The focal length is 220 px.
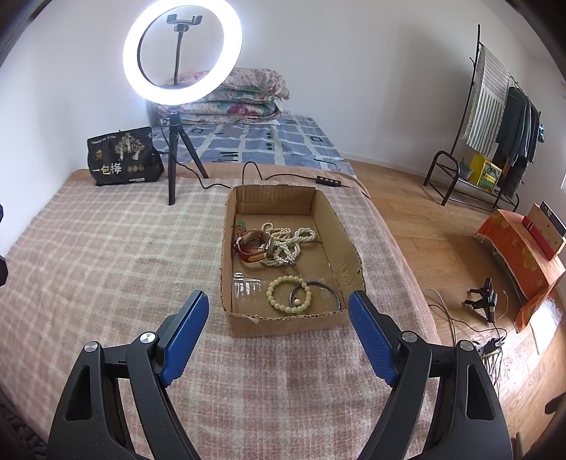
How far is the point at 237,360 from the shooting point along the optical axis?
0.222 meters

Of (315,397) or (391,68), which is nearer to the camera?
(315,397)

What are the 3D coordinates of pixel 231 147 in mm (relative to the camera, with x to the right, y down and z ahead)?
(-182, -340, 781)

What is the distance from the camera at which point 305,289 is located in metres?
0.294

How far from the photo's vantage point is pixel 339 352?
0.238 metres

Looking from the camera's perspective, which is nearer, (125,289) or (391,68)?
(125,289)

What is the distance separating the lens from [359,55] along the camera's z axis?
43.79 inches

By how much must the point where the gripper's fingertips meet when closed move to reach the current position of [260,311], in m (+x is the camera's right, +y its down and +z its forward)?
(-0.024, 0.063, 0.139)

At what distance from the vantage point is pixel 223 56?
288mm

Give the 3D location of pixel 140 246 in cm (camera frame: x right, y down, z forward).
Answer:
(-24.6, 2.0, 33.2)

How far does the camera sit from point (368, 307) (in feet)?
0.307

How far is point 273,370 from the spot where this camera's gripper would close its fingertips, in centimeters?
14.9

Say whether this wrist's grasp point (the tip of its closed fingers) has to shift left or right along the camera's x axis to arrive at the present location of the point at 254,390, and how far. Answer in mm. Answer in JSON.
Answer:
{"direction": "left", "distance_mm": 27}

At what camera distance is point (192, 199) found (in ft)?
1.492

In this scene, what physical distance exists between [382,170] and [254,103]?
1225mm

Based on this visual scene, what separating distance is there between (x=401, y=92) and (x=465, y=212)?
1155mm

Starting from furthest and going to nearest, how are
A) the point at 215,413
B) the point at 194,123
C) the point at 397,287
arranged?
the point at 194,123, the point at 397,287, the point at 215,413

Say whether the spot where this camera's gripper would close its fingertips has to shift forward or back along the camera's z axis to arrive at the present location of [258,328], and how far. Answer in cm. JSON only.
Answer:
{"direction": "forward", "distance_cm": 8.9}

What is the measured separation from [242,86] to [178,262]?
0.993 m

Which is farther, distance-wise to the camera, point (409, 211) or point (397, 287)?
point (409, 211)

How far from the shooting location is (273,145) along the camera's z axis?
32.72 inches

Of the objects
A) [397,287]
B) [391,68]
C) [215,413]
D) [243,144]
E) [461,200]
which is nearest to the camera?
[215,413]

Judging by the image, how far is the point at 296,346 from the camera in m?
0.243

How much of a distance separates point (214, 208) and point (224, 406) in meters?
0.363

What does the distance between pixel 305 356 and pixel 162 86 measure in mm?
536

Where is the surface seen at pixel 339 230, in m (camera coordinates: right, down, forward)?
(0.096, -0.006, 0.331)

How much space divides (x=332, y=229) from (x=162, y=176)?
0.474 meters
